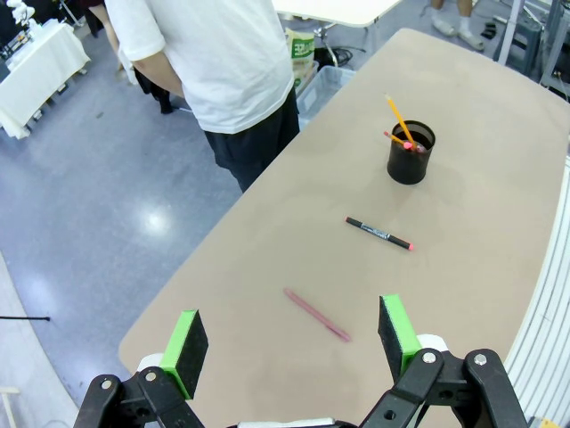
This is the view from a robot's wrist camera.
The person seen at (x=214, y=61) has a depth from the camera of 70.7cm.
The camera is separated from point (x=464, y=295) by 49.5cm.
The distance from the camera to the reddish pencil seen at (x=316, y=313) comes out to 52.9cm.
